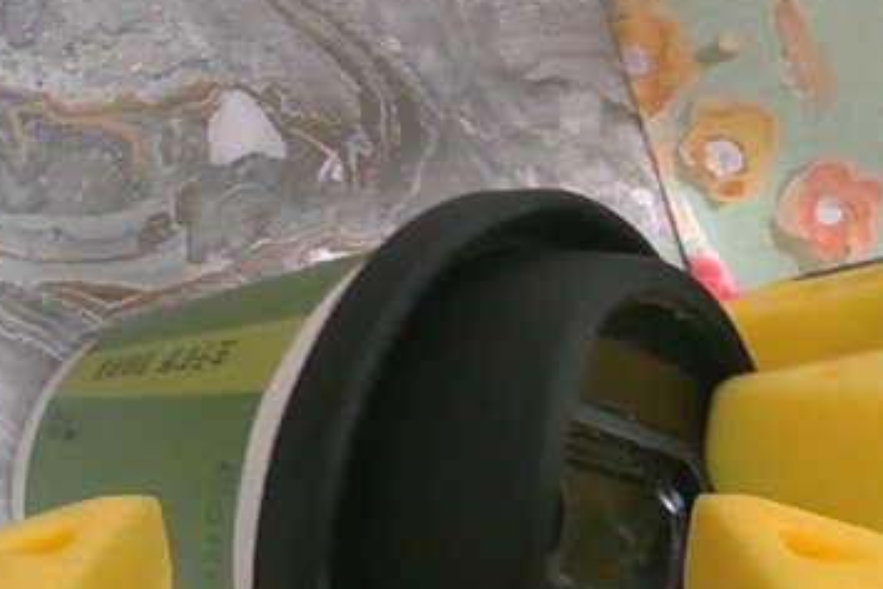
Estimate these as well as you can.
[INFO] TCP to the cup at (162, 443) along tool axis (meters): 0.040
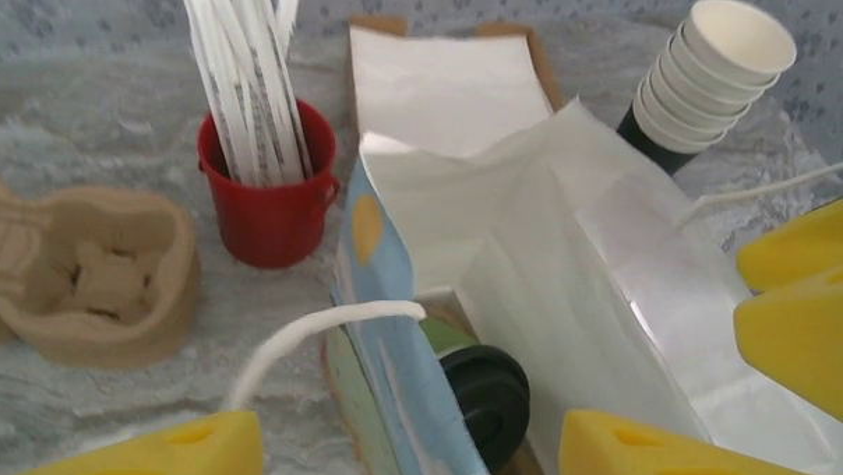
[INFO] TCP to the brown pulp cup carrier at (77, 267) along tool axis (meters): 0.256
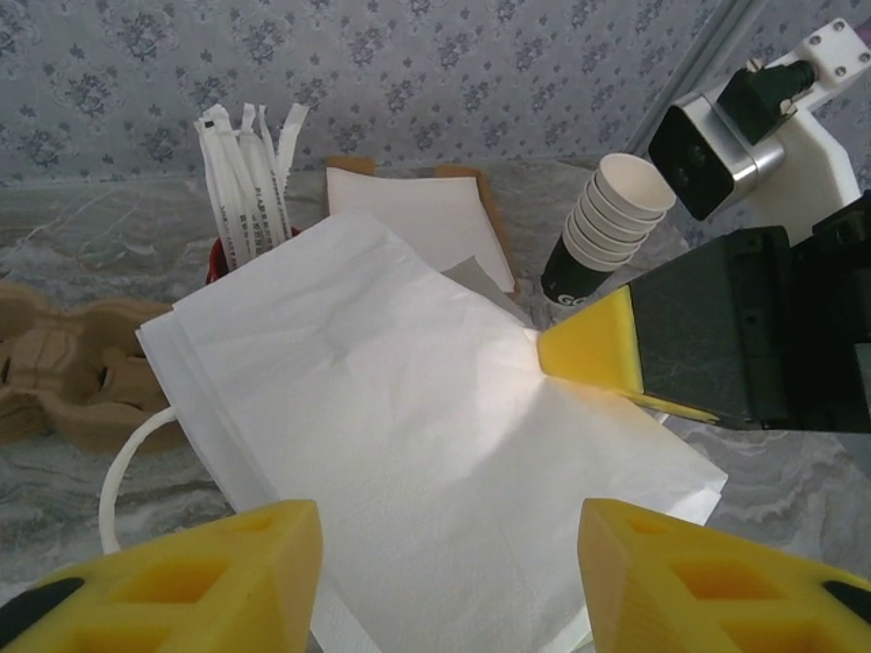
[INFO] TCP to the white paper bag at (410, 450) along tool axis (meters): 0.056
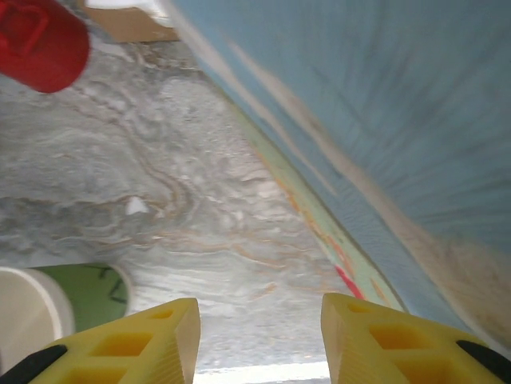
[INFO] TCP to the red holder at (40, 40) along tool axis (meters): 0.233
